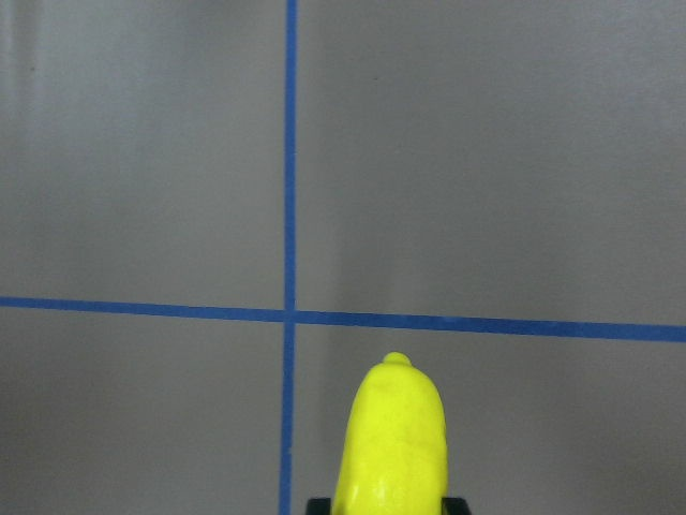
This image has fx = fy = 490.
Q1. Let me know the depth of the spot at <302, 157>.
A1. 15.8 in.

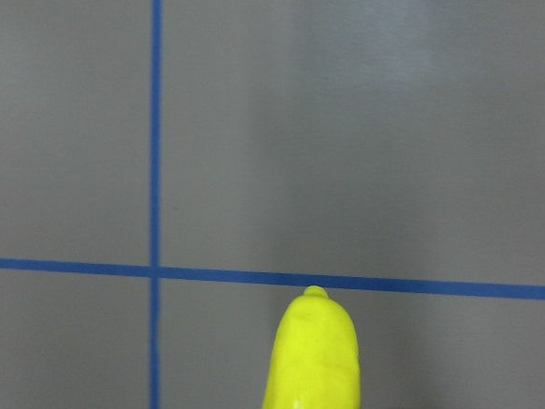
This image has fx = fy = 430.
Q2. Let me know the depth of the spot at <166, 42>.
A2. 15.8 in.

